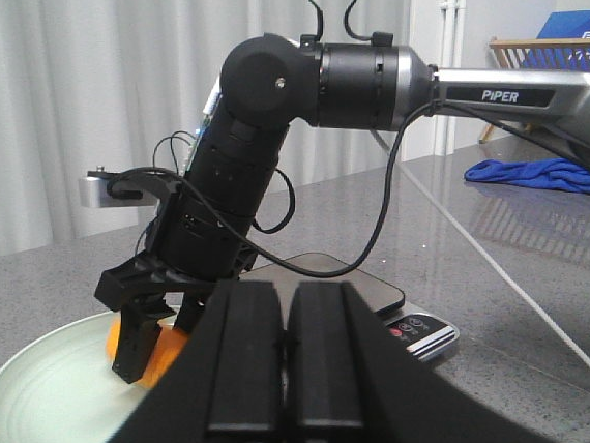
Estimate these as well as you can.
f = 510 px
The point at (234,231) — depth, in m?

approx. 0.341 m

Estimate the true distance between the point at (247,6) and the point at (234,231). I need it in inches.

approx. 24.0 in

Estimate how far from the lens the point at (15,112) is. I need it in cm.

approx. 63.3 cm

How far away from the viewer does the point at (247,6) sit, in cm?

approx. 83.0 cm

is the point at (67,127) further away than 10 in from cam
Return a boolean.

true

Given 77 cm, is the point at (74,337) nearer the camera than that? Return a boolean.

true

